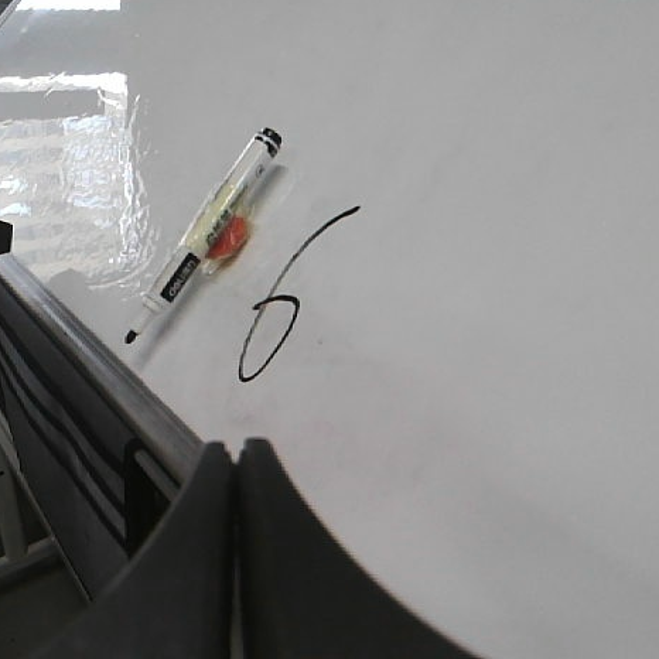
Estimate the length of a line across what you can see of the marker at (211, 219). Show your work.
Physical size ~ 14.4 cm
Endpoints: (126, 342), (273, 131)
Size in pixels = sqrt((273 - 126)**2 + (342 - 131)**2) = 257 px
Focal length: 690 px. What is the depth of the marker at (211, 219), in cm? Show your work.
Depth = focal length * physical size / size in pixels = 690 * 14.4 / 257 = 38.7 cm
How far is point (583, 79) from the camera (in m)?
0.302
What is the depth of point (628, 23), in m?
0.303
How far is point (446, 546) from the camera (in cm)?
24.1
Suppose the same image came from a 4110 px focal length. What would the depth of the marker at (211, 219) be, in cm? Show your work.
Depth = focal length * physical size / size in pixels = 4110 * 14.4 / 257 = 230.3 cm
